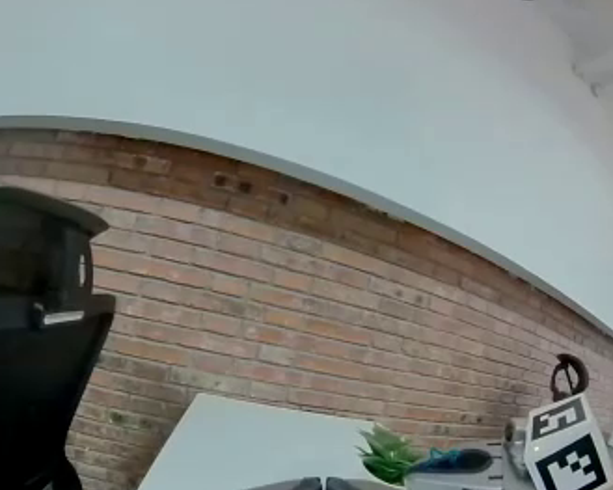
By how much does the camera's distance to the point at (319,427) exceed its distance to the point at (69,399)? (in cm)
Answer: 21.5 centimetres
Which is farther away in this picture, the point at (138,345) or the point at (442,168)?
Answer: the point at (442,168)
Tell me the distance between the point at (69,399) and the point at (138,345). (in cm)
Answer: 26.8 centimetres
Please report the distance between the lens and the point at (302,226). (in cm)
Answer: 87.4 centimetres
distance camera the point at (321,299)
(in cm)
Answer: 85.3 centimetres
